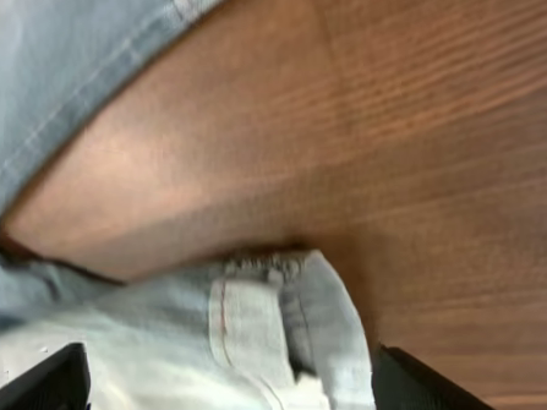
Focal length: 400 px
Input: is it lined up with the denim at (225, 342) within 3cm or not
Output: No.
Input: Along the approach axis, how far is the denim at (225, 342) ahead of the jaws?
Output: Around 67mm.
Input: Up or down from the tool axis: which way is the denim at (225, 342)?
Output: Down.
